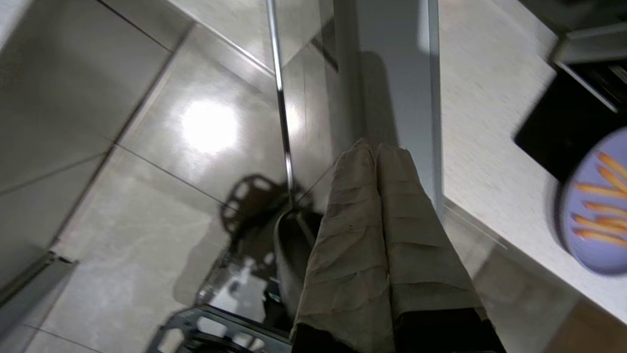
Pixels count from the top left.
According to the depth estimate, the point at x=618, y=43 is 35.3 cm from the camera.
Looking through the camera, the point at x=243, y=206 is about 118.1 cm away.
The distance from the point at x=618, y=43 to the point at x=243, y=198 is 97.7 cm.
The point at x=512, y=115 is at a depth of 46.5 cm.
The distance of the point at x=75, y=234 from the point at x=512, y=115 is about 115.0 cm.
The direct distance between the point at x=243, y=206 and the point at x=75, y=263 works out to 50.1 cm.
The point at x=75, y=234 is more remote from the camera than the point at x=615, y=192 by 63.1 cm.
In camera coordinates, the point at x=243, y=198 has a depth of 117.6 cm.
